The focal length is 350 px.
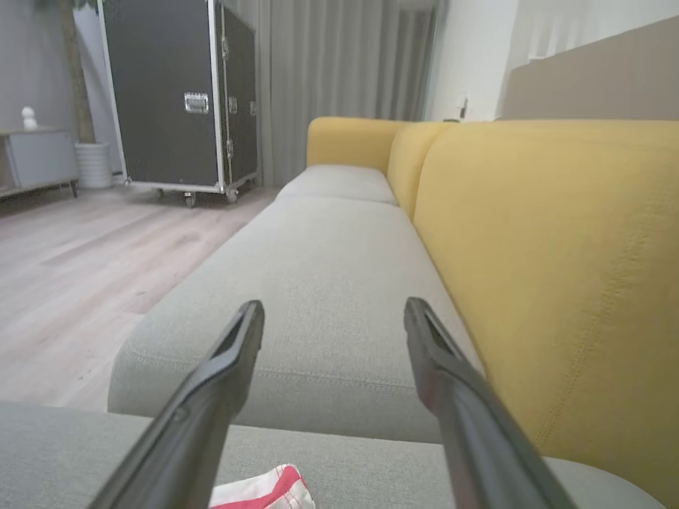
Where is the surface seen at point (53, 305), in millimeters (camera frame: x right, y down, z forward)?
(-998, 177, 1161)

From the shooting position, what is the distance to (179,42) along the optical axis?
6.967 feet

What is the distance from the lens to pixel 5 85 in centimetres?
225.9

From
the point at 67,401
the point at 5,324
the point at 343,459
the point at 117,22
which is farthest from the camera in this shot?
the point at 117,22

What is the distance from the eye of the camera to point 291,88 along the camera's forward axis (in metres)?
3.203

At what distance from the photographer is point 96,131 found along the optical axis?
297.1 centimetres

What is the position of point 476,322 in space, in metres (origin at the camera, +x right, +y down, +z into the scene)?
(0.241, 0.120, 0.614)

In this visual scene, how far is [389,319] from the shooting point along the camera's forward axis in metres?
0.566

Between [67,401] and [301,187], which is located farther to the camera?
[301,187]

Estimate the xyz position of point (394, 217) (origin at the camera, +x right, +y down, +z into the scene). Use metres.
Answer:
(0.188, -0.125, 1.220)

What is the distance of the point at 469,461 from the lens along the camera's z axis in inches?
2.46

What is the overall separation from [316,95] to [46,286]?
262.8 cm

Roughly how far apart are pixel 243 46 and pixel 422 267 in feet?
8.363

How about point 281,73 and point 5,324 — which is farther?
point 281,73

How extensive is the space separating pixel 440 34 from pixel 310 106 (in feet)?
3.842

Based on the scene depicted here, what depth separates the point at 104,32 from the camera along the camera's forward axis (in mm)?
2112

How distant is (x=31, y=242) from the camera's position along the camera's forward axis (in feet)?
5.533

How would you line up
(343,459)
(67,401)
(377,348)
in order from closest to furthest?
1. (343,459)
2. (377,348)
3. (67,401)

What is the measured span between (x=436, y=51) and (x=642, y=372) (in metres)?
3.059

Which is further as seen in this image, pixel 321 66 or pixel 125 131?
pixel 321 66

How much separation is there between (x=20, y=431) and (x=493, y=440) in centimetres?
41.4

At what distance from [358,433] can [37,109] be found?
3316 mm

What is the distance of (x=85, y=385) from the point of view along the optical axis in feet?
2.733
